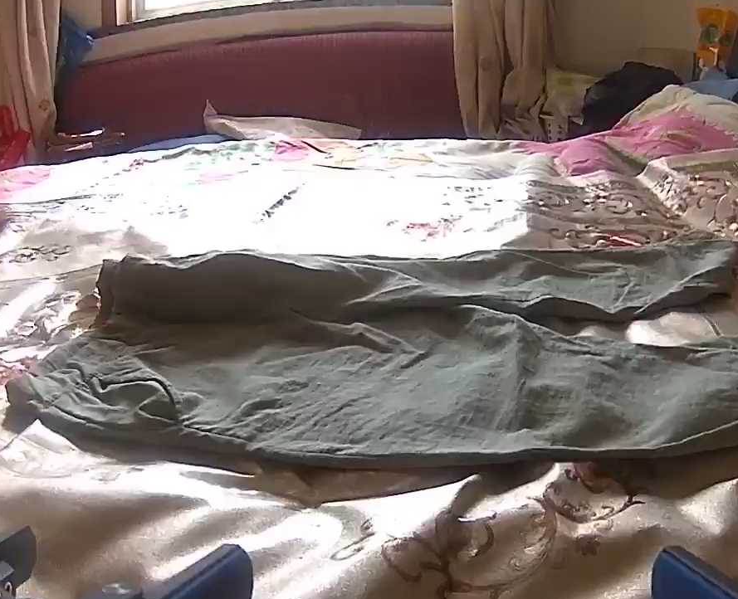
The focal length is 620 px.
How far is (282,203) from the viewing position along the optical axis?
0.87m

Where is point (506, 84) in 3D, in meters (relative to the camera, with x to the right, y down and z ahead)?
(0.499, -0.843, 2.242)

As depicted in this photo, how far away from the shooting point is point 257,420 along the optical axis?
396 mm

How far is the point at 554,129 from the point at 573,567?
208.5 cm

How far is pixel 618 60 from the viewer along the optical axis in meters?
2.14

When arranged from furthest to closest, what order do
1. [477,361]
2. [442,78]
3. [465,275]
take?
1. [442,78]
2. [465,275]
3. [477,361]

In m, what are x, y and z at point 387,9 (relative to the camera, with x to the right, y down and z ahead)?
(0.038, -1.162, 2.277)

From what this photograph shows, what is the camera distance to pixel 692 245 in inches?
26.62

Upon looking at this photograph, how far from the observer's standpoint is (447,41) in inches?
87.18

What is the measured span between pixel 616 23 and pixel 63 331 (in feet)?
7.39

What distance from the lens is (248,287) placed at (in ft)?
1.79

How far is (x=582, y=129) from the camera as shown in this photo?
1720mm

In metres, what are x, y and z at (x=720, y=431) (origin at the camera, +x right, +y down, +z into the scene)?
(0.226, 0.080, 0.346)

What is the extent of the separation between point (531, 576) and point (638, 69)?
189.2 centimetres

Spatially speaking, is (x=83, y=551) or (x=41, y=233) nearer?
(x=83, y=551)

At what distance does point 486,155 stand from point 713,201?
570mm

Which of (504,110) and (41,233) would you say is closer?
(41,233)

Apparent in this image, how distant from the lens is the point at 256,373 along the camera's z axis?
454mm

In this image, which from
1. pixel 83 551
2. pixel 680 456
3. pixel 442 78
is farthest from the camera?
pixel 442 78

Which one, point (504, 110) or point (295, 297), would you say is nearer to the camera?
point (295, 297)

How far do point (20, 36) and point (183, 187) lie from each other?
5.931 feet

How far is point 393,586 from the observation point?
0.836 feet

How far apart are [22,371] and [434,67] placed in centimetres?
207.4
